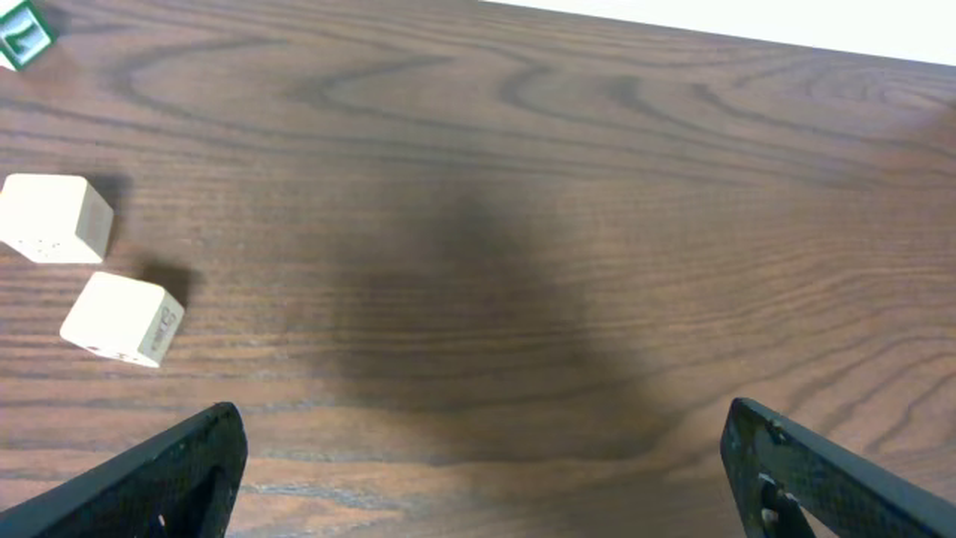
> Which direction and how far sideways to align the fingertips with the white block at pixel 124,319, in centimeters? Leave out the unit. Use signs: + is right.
-14.9
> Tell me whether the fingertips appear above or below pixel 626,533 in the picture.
above
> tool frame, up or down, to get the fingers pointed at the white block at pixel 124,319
down
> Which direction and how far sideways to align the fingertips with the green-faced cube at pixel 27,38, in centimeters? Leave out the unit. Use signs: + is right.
-24.6
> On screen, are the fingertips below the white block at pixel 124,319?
yes
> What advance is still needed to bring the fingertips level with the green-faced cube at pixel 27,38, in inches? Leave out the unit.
8.6
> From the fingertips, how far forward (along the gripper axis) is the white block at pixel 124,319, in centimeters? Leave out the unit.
10.3
